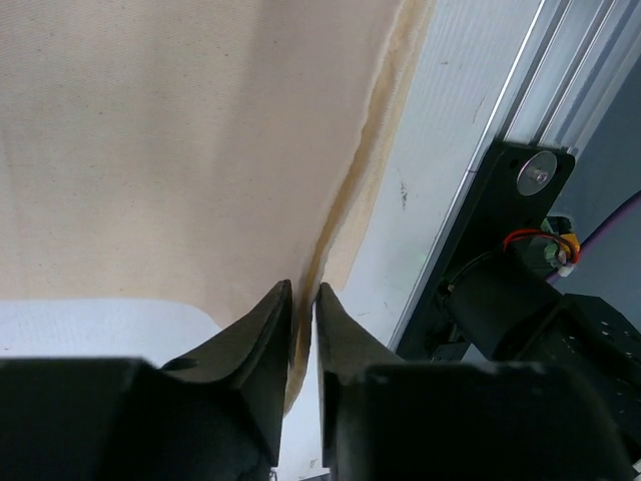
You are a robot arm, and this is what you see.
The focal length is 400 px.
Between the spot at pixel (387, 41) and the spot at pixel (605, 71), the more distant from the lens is the spot at pixel (605, 71).
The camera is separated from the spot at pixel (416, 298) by 11.4 inches.
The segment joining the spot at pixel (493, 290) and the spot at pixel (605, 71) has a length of 5.6 inches.
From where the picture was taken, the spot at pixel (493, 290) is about 9.6 inches away.
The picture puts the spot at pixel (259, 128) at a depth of 6.9 inches.
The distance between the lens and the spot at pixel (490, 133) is 8.8 inches.
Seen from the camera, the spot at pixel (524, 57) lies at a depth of 8.0 inches.
